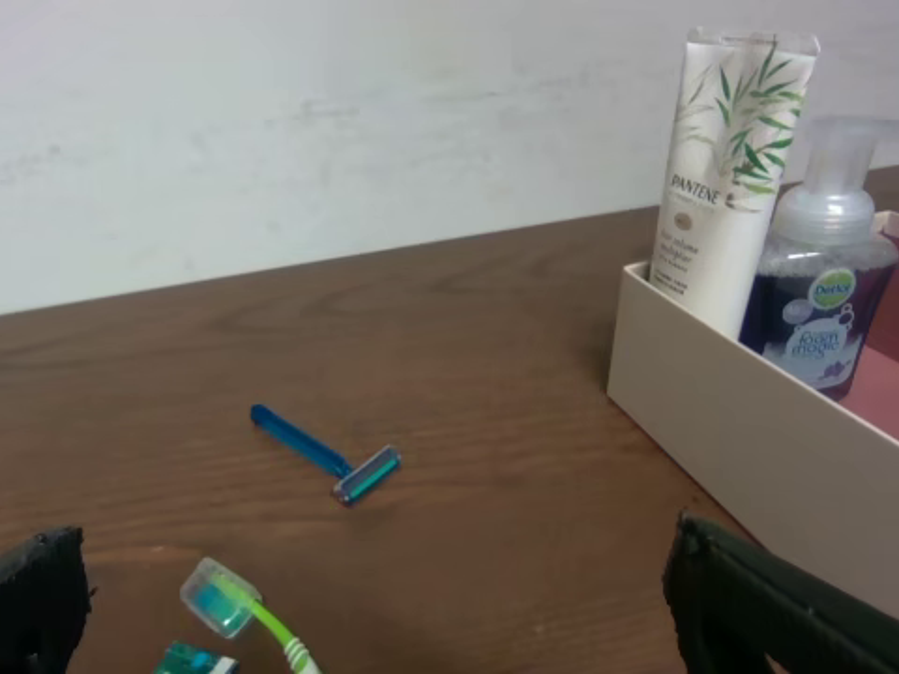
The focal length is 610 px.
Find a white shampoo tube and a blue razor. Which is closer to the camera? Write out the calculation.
White shampoo tube: at (748, 68), depth ≈ 26.0 cm
Blue razor: at (356, 483), depth ≈ 33.4 cm
Compare the depths: 26.0 < 33.4
Closer: white shampoo tube
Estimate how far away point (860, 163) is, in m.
0.302
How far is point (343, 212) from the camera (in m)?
0.599
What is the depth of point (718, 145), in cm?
27.7
